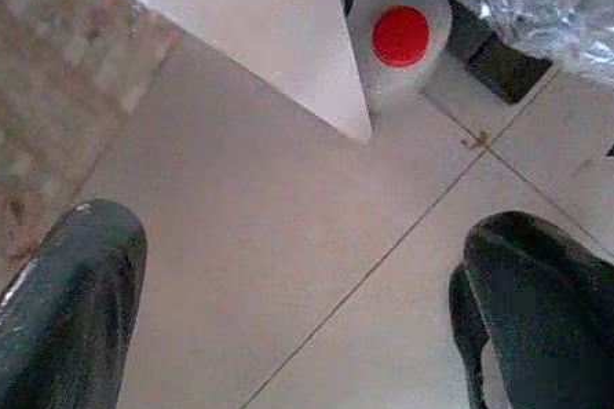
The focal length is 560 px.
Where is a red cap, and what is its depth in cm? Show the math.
Location: (401, 35)
Opposite edges: (400, 6), (400, 66)
Size in pixels = 66 − 6 = 60 px
Physical size ≈ 4.2 cm
Depth = focal length × physical size / size in pixels = 560 × 4.2 / 60 = 39.2 cm
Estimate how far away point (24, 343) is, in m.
0.06
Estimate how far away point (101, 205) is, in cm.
9.5
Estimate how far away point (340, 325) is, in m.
0.68
